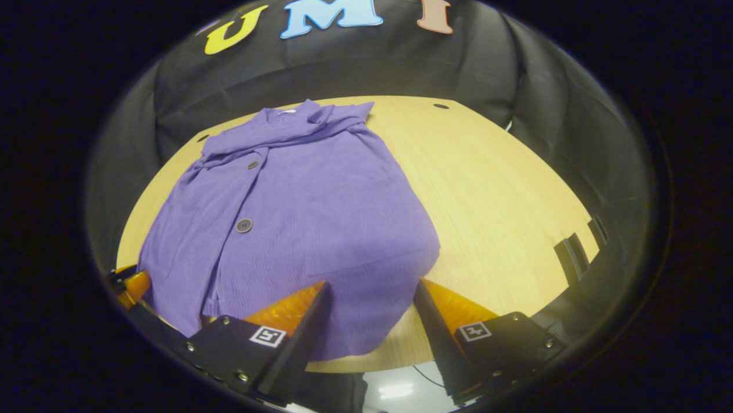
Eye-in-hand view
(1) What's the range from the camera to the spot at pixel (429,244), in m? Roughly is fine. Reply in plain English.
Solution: Roughly 0.16 m.
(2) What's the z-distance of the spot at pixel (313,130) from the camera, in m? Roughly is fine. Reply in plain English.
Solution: Maybe 0.29 m.
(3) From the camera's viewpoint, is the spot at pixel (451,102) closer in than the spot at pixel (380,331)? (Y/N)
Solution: N
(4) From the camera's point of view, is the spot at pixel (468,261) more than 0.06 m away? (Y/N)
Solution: Y
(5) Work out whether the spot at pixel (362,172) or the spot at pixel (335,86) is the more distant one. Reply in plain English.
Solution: The spot at pixel (335,86), it's more distant.
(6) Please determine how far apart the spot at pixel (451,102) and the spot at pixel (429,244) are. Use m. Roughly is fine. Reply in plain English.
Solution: Around 0.66 m.
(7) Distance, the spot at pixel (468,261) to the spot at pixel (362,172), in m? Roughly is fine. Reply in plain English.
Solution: Looks like 0.17 m.
